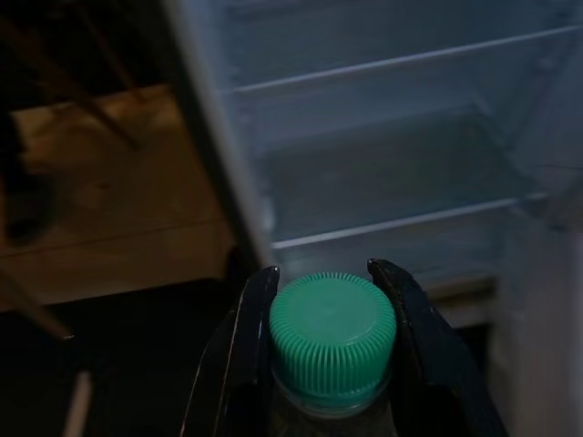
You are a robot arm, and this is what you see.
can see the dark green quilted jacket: NO.
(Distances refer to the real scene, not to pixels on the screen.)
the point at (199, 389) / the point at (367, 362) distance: 3.2 centimeters.
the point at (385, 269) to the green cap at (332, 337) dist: 2.8 centimeters.
